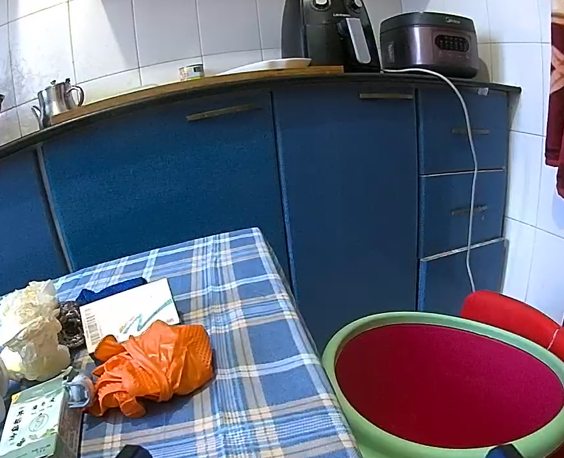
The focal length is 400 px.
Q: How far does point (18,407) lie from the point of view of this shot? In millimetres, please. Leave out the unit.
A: 234
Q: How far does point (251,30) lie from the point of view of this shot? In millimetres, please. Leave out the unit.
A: 1243
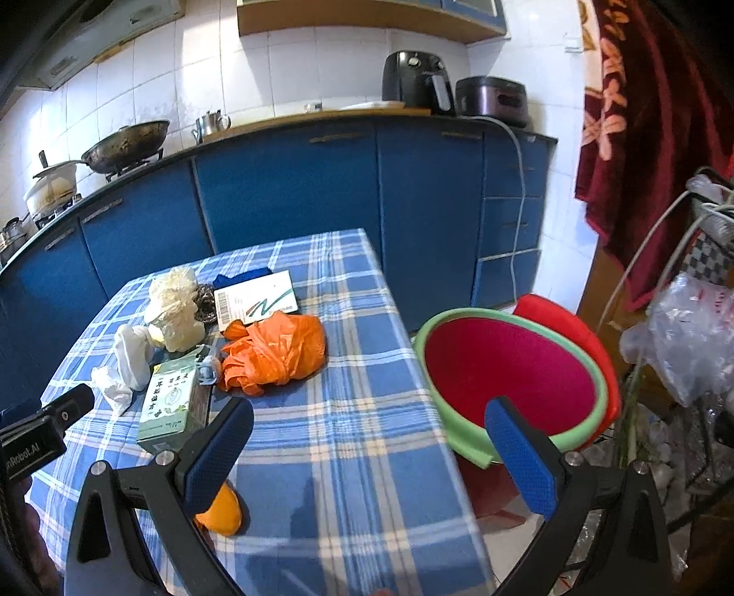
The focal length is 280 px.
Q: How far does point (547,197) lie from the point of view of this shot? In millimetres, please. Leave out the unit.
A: 943
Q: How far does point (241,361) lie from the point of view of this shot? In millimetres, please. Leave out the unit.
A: 207
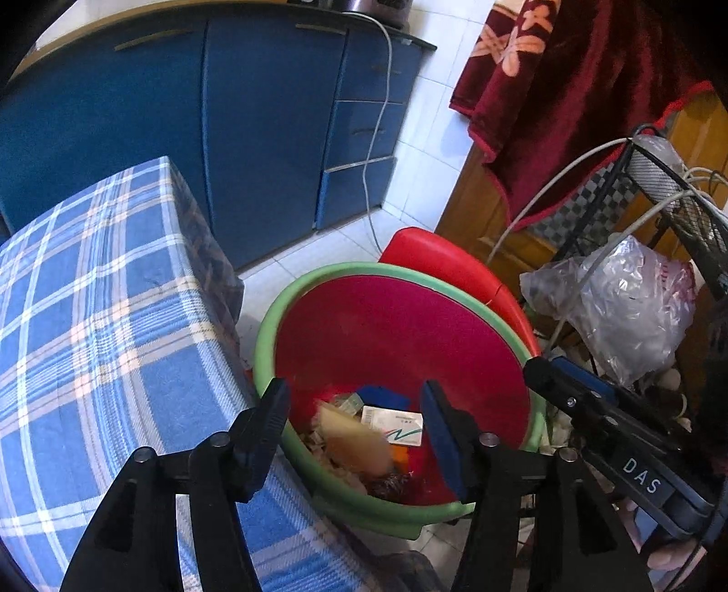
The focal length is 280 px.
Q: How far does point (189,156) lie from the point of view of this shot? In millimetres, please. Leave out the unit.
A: 451
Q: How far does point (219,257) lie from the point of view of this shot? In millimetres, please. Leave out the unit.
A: 404
